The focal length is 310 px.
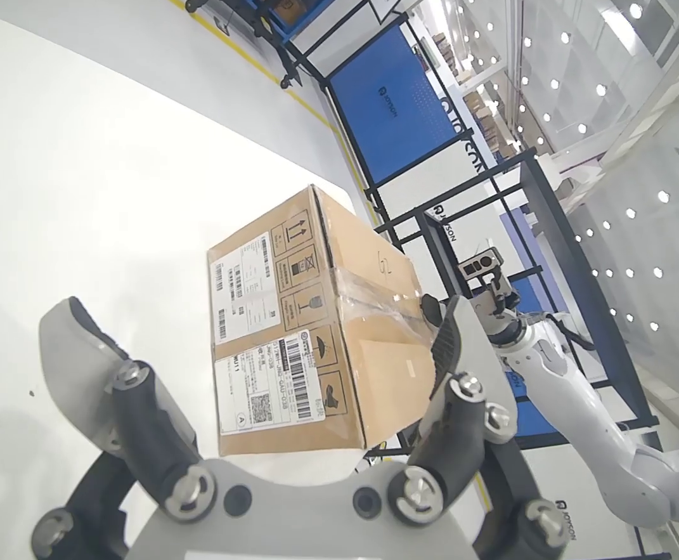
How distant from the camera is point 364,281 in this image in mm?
317

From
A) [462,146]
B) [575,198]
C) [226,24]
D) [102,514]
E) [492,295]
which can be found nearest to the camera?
[102,514]

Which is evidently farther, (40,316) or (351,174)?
(351,174)

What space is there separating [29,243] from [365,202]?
330.4 centimetres

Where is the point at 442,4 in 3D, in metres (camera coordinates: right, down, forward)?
(1.324, -3.498, 3.863)

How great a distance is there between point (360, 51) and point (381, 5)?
3.037 feet

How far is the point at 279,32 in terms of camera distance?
2820 millimetres

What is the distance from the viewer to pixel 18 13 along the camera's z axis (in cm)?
80.8

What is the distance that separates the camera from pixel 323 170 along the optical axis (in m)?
2.702

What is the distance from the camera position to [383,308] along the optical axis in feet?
1.119

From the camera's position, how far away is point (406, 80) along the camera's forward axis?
329.9 centimetres

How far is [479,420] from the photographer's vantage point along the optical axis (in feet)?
0.252

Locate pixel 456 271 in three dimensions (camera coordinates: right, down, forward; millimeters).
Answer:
(476, -36, 1298)

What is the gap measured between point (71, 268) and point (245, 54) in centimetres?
270.6

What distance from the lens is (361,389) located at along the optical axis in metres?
0.237

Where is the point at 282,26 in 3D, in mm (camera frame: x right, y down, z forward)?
(-535, -2437, 2817)

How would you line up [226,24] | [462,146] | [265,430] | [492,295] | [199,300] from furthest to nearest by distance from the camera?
[462,146], [226,24], [492,295], [199,300], [265,430]

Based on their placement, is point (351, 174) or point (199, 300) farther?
point (351, 174)

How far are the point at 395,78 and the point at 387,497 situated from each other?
4.013 meters

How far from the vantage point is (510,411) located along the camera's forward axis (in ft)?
0.285

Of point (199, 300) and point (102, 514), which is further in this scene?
point (199, 300)

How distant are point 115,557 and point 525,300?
335.7 cm

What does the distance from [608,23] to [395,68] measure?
250.4 cm
